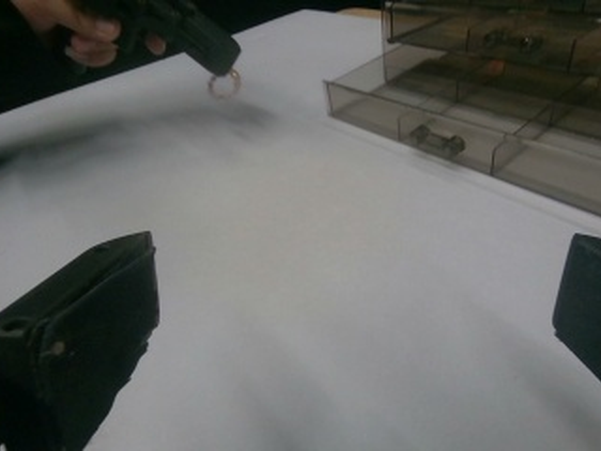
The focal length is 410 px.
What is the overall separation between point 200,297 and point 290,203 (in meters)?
0.08

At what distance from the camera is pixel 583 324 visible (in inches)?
3.20

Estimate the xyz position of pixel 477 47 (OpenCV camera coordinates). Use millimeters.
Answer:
(124, -124, 280)

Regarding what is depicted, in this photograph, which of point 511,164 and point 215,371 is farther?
point 511,164

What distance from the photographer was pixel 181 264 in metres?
0.23

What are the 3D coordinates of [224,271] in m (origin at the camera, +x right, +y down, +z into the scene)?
(-0.040, 0.024, 0.215)

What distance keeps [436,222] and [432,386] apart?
0.306 ft

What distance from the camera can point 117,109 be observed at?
429 mm

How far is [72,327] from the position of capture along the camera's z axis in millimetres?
62

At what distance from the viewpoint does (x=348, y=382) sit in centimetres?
15.5

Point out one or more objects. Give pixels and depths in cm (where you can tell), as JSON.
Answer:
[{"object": "small handle", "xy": [436, 141], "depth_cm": 25.3}, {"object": "small pale ring", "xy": [224, 85]}]

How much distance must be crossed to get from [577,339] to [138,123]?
0.39 metres

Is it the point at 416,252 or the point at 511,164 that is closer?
the point at 416,252

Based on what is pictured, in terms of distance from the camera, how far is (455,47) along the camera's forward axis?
293 mm

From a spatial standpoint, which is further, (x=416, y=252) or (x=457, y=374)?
(x=416, y=252)

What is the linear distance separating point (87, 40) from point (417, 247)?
10.45 inches

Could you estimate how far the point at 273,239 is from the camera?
0.23 meters

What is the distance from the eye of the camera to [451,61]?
334 millimetres
